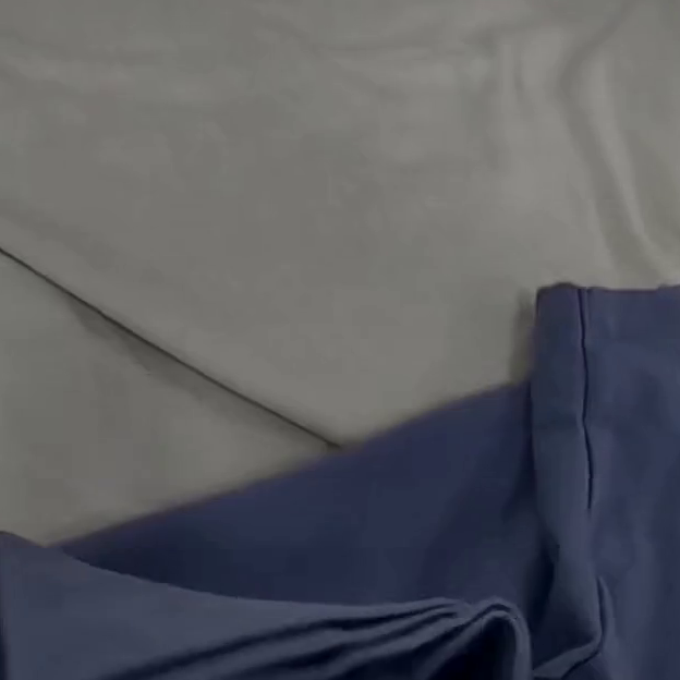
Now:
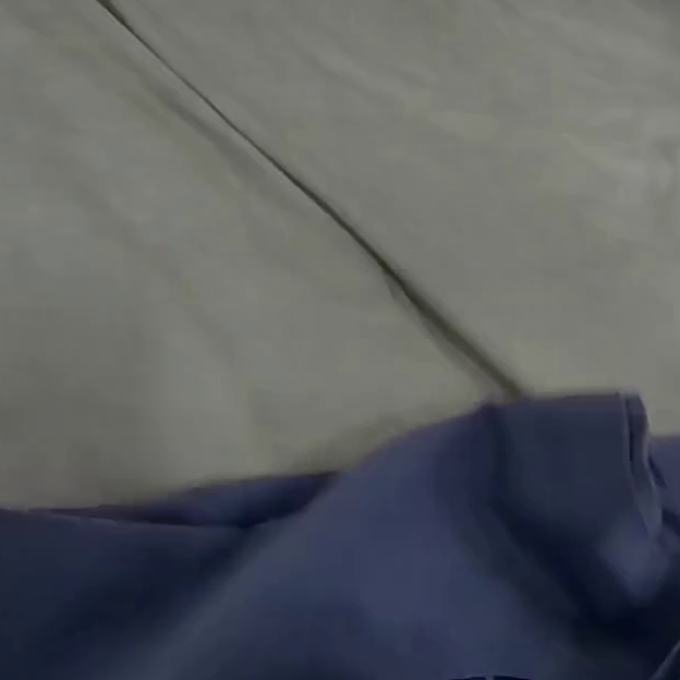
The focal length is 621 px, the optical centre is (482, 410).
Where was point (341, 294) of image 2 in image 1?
[30, 346]
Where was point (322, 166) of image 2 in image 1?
[16, 203]
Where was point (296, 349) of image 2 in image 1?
out of view
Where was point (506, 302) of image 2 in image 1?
[231, 289]
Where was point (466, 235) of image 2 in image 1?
[184, 224]
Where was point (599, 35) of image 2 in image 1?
out of view
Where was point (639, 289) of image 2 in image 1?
[429, 217]
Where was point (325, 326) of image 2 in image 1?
[12, 389]
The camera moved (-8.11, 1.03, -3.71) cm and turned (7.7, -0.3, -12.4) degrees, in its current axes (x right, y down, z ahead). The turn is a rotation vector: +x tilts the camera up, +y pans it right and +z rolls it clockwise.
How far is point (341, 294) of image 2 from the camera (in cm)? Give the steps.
Same point in image 1: (30, 346)
Lens distortion: too large to triangulate
Estimated depth ≈ 18.9 cm
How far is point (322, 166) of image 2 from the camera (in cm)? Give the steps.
Same point in image 1: (16, 203)
Lens distortion: too large to triangulate
Estimated depth ≈ 21.2 cm
